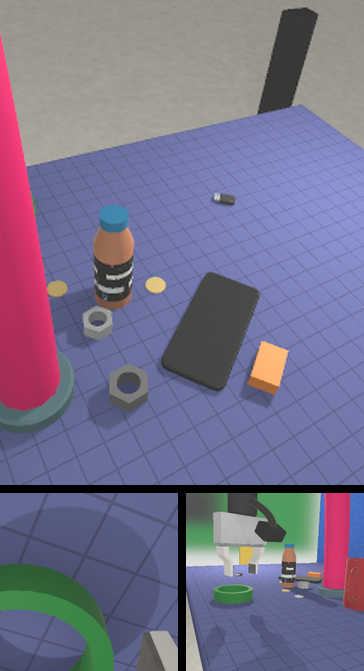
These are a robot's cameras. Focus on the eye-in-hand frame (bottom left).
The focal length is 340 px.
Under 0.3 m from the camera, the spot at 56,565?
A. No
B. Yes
B
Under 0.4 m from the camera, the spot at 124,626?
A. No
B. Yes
B
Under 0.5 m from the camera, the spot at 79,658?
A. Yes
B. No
A
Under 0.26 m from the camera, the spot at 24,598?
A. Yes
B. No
A
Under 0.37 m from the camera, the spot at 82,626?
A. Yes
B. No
A
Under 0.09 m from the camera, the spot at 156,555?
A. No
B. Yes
A
